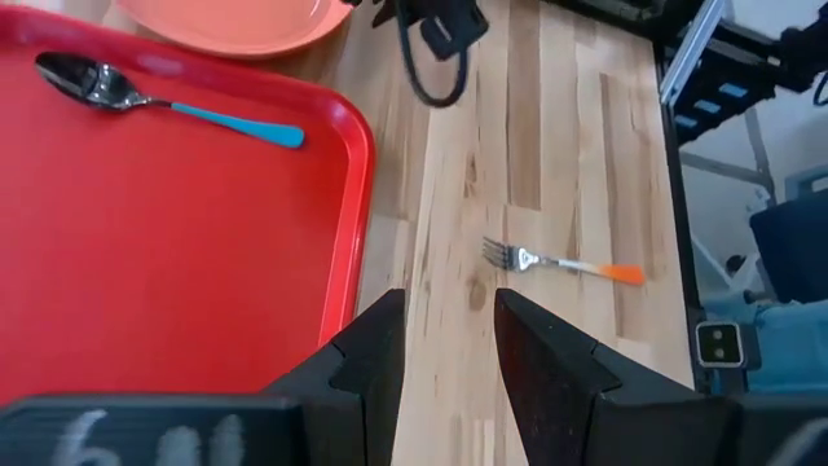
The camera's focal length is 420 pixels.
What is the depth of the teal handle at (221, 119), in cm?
34.8
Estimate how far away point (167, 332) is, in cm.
30.7
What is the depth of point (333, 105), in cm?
39.0
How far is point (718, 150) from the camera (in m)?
1.967
